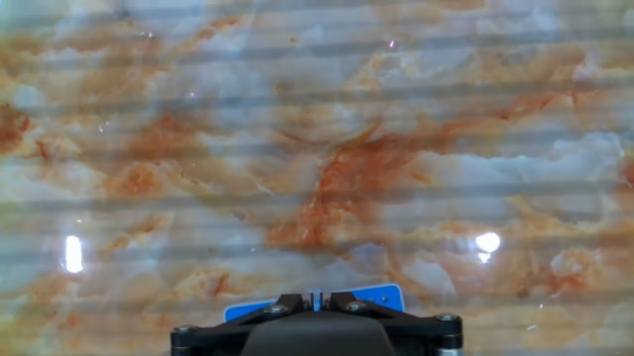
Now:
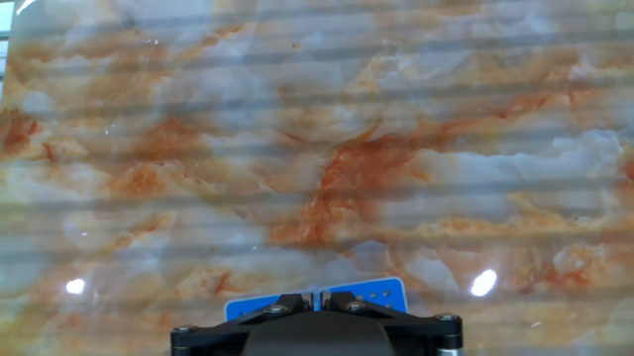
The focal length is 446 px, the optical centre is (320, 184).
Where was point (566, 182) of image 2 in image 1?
[566, 186]
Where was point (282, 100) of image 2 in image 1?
[280, 97]
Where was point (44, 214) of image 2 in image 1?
[39, 213]
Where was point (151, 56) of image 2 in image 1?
[145, 50]
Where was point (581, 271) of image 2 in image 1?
[577, 275]
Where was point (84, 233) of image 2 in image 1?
[81, 234]
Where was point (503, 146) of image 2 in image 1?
[504, 148]
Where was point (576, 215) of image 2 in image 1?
[574, 219]
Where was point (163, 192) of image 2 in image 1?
[160, 192]
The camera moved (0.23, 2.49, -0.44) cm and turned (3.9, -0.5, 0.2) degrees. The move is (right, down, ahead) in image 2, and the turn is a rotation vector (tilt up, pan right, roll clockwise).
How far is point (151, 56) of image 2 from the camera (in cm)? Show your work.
In image 1: (145, 50)
Lens distortion: small
Corrected for the turn = (145, 50) rotated by (-3.9, 0.5, -0.2) degrees = (152, 83)
Shift in y = 83 - 56 = 27 px
Pixels from centre = 83 - 184 = -101 px
Depth = (focal length * move down - pixels from centre * move ahead) / shift = (446 * 2.49 - (-101) * (-0.44)) / 27 = (1110.54 - 44.44) / 27 = 1066.1 / 27 = 39.5 cm
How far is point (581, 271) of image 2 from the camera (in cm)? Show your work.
In image 1: (577, 275)
Lens distortion: small
Corrected for the turn = (577, 275) rotated by (-3.9, 0.5, -0.2) degrees = (587, 307)
Shift in y = 307 - 271 = 36 px
Pixels from centre = 307 - 184 = 123 px
Depth = (focal length * move down - pixels from centre * move ahead) / shift = (446 * 2.49 - 123 * (-0.44)) / 36 = (1110.54 - (-54.12)) / 36 = 1164.66 / 36 = 32.4 cm
